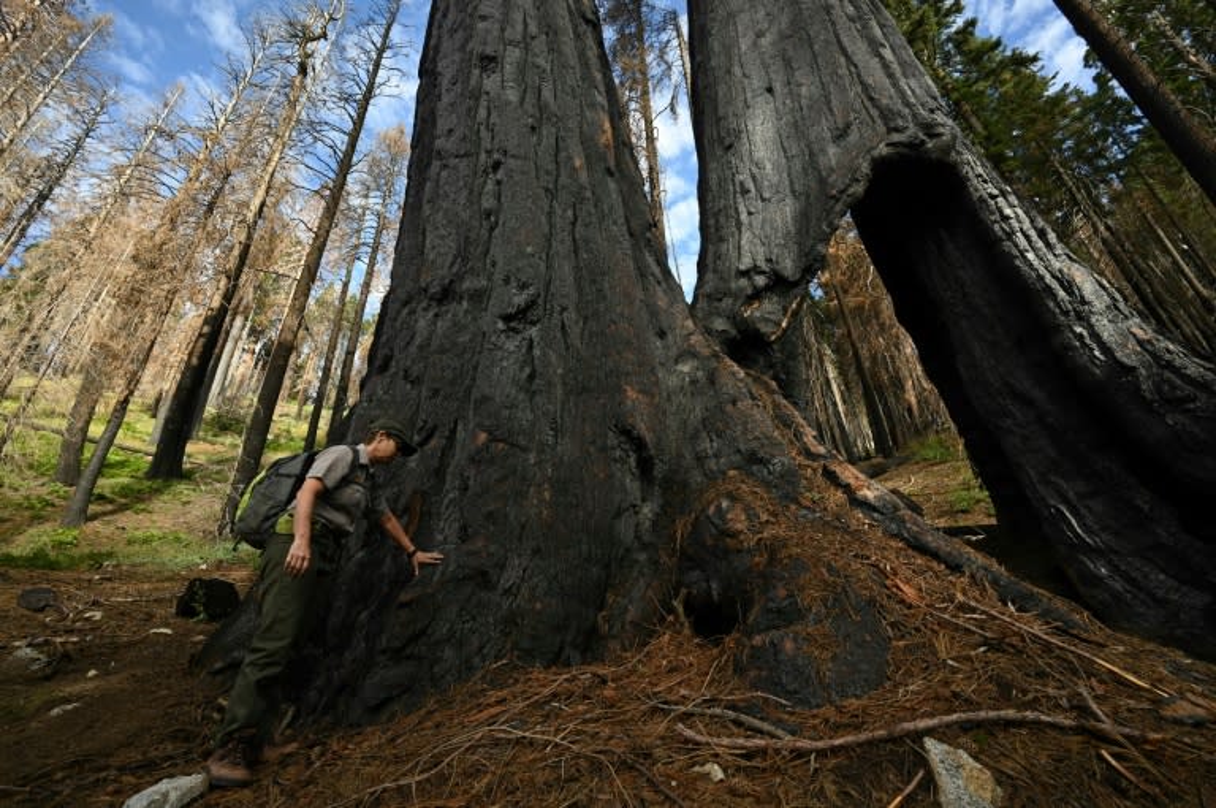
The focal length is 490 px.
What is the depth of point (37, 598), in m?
4.693
